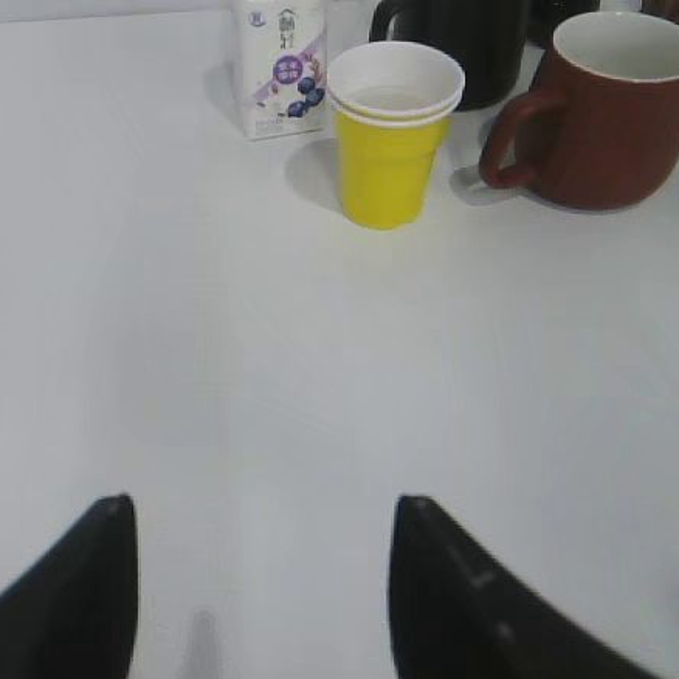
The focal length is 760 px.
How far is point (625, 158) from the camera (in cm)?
41.5
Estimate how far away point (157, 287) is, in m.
0.422
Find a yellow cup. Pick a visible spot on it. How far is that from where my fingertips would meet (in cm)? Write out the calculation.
Where the fingertips would meet: at (258, 546), depth ≈ 12.0 cm
Yellow cup: at (388, 134), depth ≈ 39.0 cm
Forward = object depth − fingertip depth = 39.0 − 12.0 = 27.0 cm
Right of the fingertips ≈ 7.1 cm
Down from the fingertips ≈ -14.0 cm
Distance = √(forward² + right² + down²) = √(27.0² + 7.1² + (-14.0)²) = 31.2 cm
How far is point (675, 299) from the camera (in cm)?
39.4
